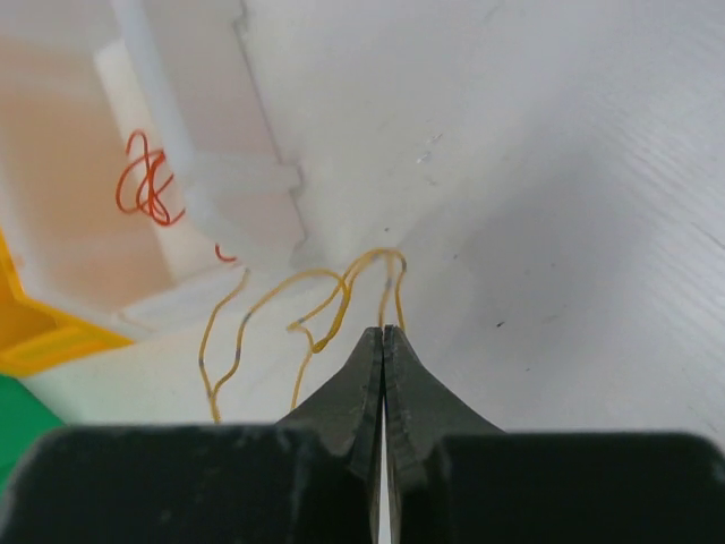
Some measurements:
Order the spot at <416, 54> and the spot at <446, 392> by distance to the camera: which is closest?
the spot at <446, 392>
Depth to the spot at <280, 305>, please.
27.7 cm
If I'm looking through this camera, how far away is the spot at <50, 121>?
25.9 cm
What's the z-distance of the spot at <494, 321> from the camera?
22.7 cm
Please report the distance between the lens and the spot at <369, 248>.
24.6 cm
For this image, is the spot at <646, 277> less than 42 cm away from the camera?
yes
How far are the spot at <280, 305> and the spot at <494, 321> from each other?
12.0 cm
